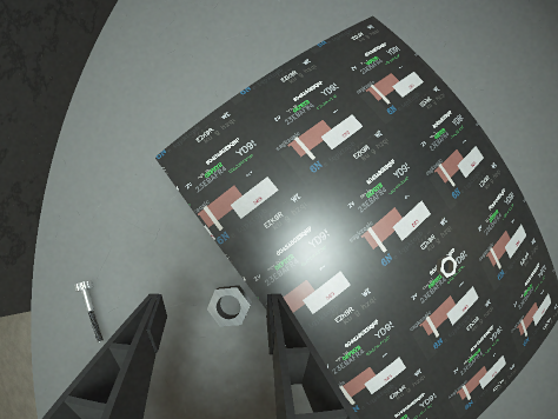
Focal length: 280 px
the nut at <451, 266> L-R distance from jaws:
115 millimetres right.
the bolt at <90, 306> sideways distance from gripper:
84 millimetres left.
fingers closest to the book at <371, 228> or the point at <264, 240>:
The point at <264, 240>.
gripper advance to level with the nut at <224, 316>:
38 millimetres.
